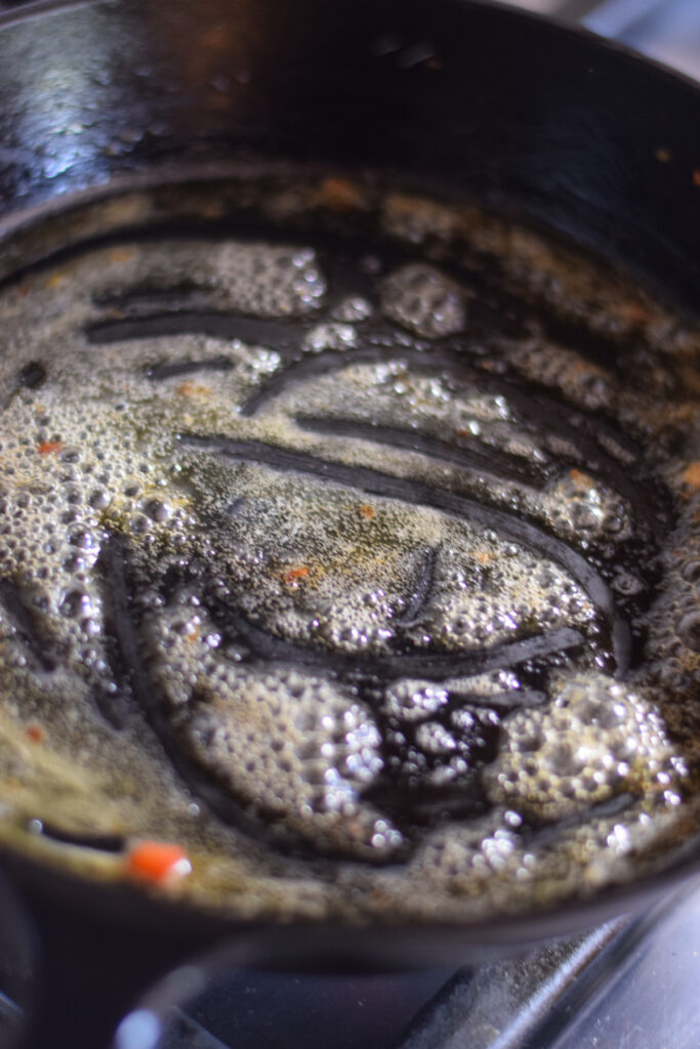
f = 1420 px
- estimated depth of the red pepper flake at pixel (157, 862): 25.2 cm
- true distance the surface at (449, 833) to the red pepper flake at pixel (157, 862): 5.6 cm
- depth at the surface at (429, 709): 28.8 cm
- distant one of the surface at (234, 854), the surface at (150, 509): the surface at (150, 509)
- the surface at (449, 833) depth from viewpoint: 26.9 cm
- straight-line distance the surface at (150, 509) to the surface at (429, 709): 8.0 cm
